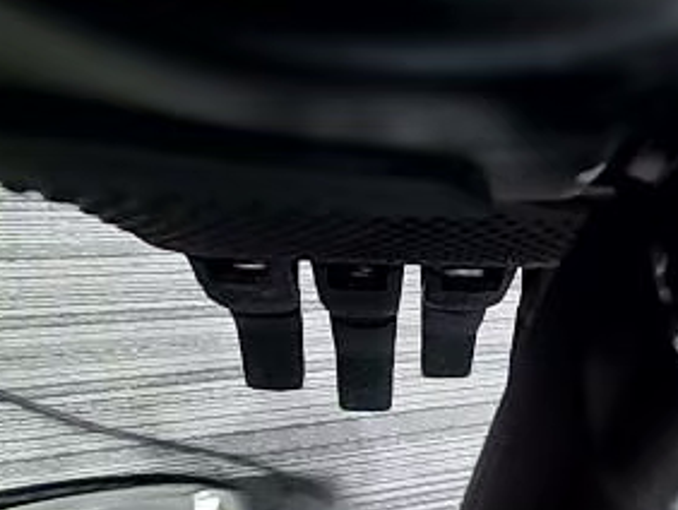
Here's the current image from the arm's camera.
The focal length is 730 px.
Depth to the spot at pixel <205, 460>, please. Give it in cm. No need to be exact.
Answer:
Estimated at 56 cm.
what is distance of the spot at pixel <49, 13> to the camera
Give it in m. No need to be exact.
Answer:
Roughly 0.06 m from the viewpoint.
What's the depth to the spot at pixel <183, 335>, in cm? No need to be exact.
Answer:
It's 58 cm away.
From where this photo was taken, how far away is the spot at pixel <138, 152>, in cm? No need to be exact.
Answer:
Roughly 7 cm.
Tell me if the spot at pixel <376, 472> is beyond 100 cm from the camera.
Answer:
no
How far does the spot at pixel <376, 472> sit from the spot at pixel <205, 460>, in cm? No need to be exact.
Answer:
Estimated: 14 cm.
